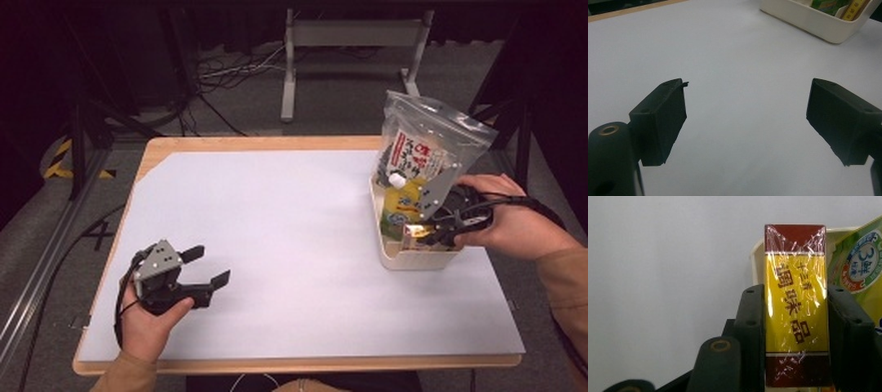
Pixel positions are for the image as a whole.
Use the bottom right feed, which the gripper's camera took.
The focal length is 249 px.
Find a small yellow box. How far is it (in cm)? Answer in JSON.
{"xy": [797, 304], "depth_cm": 9.2}
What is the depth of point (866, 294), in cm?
14.3
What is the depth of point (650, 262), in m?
0.22
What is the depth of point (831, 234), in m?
0.20
